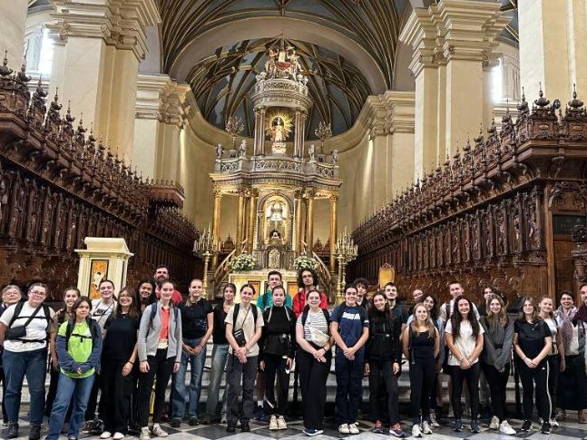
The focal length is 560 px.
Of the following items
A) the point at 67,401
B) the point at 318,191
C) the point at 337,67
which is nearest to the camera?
the point at 67,401

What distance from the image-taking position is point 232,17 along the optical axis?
75.9 feet

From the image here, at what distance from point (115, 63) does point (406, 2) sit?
10.9 meters

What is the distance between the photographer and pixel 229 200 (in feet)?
96.4

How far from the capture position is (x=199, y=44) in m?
22.6

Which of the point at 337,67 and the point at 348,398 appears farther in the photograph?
the point at 337,67

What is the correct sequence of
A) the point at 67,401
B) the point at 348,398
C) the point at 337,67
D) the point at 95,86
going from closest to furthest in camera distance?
the point at 67,401
the point at 348,398
the point at 95,86
the point at 337,67

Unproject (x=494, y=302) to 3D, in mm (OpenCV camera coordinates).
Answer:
(1907, 781, 5226)

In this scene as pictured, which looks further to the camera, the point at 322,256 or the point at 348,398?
the point at 322,256

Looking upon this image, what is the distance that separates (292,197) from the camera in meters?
22.8

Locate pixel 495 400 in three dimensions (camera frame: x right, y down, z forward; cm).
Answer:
(183, 164, 502)

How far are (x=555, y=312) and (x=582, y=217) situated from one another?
2.55 metres

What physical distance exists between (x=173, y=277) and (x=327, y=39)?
1180 centimetres

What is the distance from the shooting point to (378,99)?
868 inches

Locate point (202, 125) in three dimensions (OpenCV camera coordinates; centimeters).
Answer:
(-464, -486, 2908)

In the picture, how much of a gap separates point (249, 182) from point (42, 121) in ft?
45.8

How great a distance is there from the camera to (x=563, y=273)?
24.5ft

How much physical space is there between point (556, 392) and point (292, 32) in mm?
21096

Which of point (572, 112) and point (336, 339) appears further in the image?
point (572, 112)

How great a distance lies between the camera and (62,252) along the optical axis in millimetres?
10290

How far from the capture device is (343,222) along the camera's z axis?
29.2 metres

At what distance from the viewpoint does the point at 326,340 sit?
5.10 metres

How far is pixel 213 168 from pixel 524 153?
2374 cm
